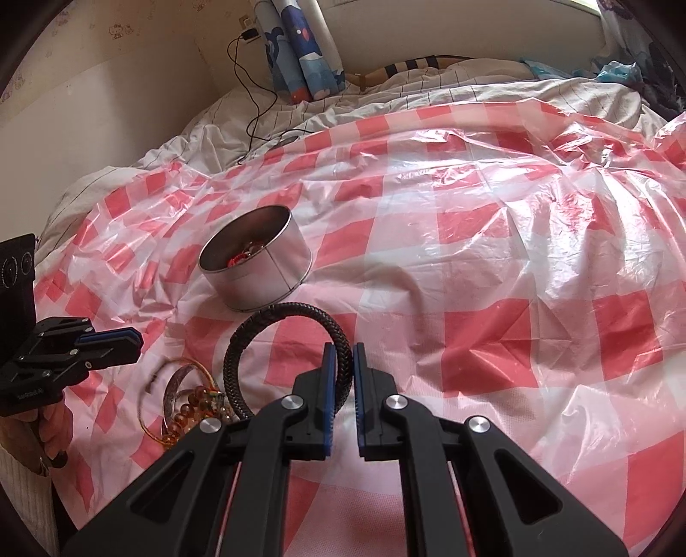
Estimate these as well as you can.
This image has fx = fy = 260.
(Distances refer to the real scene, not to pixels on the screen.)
A straight line from the point at (405, 261) to the point at (157, 145) would be 101.2 cm long.
A straight line from the point at (361, 180) to the point at (128, 339) would be 29.8 cm long.
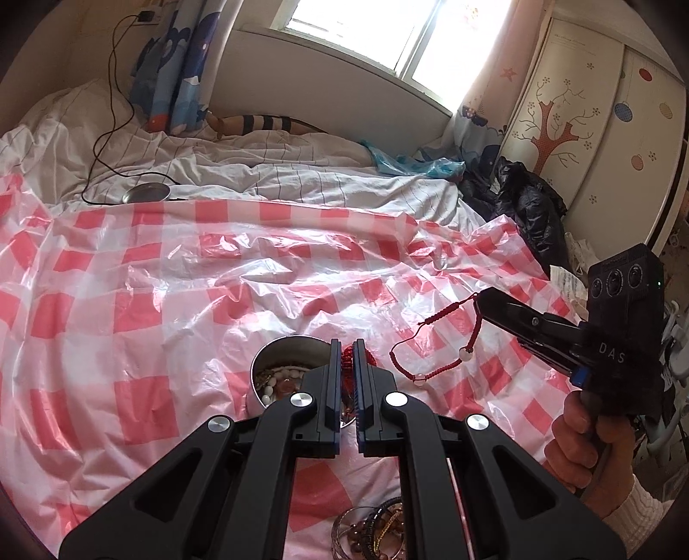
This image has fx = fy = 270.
A straight line from the point at (496, 127) to the point at (183, 465) would be 155.4 cm long.
A straight line from the point at (252, 378) to the point at (371, 443) would be 14.6 cm long.
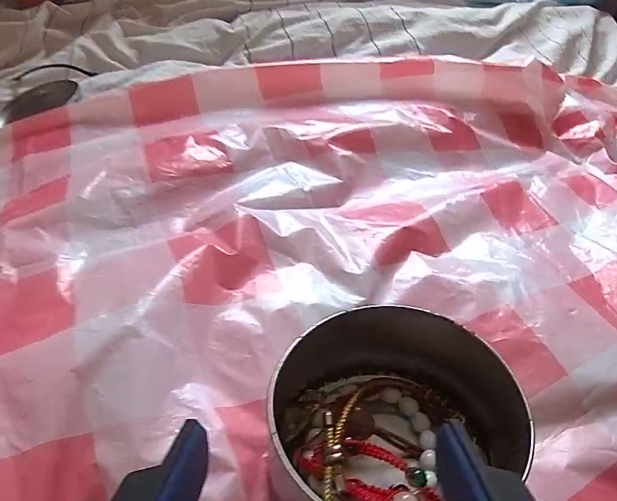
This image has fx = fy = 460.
A straight line from the point at (602, 438) to the point at (267, 118) would be 32.6 cm long.
A straight line from the point at (291, 133) to the point at (540, 219) would be 20.2 cm long.
